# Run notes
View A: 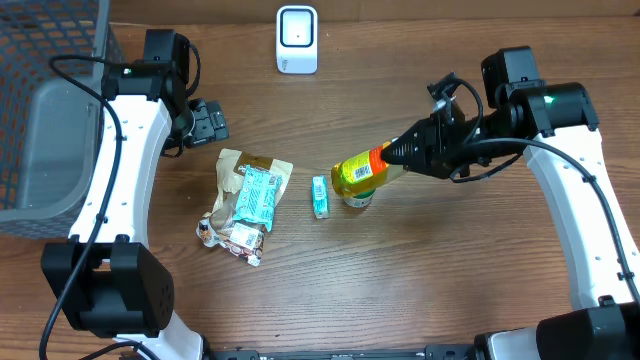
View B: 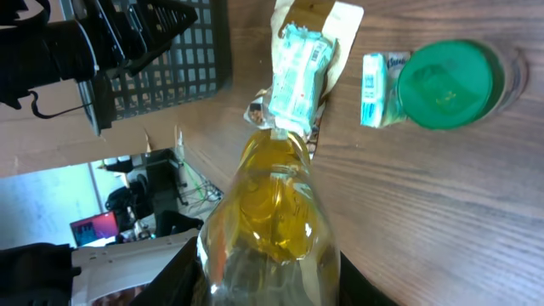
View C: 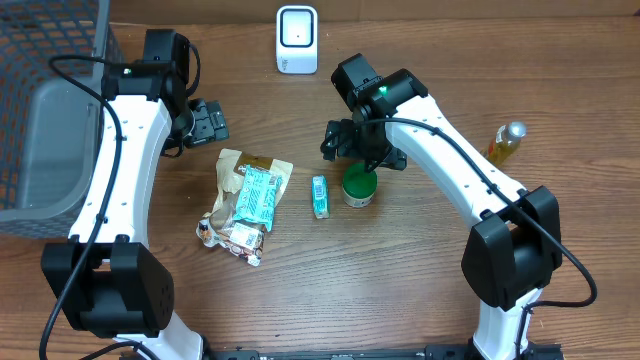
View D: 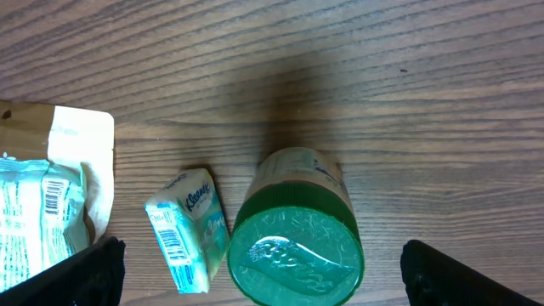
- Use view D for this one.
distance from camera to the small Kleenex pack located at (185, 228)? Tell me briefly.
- Somewhere near 16.9cm.
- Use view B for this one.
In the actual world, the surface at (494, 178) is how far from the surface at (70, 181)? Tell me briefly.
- approx 395.3cm
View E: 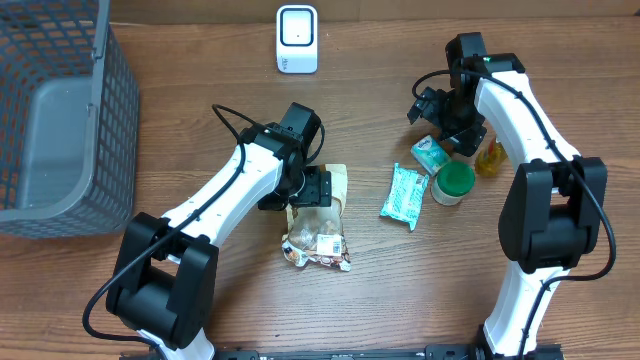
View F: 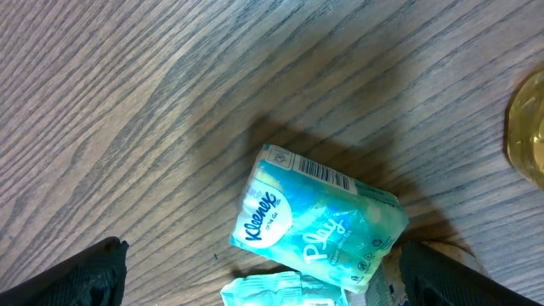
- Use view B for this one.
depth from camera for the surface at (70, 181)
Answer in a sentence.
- The surface at (70, 181) sits about 324.2cm away.
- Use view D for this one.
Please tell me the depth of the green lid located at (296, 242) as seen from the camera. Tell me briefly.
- About 12.4cm from the camera.
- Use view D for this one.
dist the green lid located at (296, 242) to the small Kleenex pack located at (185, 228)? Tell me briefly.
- Estimated: 7.8cm.
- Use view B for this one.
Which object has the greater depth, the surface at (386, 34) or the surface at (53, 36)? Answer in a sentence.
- That's the surface at (386, 34).
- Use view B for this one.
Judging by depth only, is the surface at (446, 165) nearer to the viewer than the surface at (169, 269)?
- No
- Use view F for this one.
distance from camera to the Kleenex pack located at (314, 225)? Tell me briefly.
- Roughly 12.8cm.
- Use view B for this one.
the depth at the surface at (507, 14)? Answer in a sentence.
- It's roughly 22.5cm from the lens.
